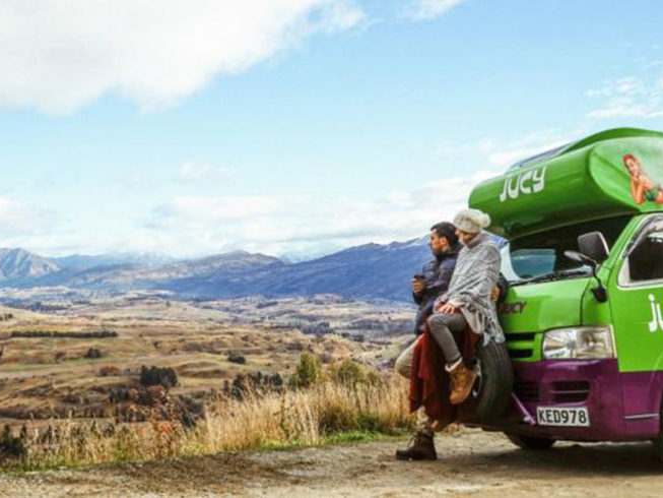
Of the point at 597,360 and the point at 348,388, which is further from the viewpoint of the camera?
the point at 348,388

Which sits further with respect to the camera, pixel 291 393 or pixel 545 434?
pixel 291 393

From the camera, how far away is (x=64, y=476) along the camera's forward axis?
22.7 ft

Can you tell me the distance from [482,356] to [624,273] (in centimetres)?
143

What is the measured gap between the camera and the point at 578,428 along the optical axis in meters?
6.50

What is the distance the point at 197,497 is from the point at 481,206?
14.1 feet

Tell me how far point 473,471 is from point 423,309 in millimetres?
1585

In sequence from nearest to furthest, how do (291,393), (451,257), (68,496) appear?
(68,496), (451,257), (291,393)

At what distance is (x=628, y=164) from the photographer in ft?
23.2

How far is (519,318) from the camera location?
276 inches

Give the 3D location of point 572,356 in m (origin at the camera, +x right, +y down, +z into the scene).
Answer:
(2.03, 0.91, 6.52)

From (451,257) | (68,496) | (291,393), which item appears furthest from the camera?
(291,393)

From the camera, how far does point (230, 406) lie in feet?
34.5

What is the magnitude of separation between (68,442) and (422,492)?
4.62 m

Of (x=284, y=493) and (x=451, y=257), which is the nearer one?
(x=284, y=493)

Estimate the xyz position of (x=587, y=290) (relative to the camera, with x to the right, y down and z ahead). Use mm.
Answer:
(2177, 350, 6566)

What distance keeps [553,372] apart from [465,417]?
99 cm

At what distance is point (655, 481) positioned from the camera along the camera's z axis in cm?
638

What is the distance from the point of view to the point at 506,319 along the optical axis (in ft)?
23.5

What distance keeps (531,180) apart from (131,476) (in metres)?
4.74

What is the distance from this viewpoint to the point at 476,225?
7.22m

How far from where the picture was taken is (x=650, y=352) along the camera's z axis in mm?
6610

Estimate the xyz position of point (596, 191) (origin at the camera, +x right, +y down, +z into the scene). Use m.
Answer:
(2.39, -0.52, 6.97)
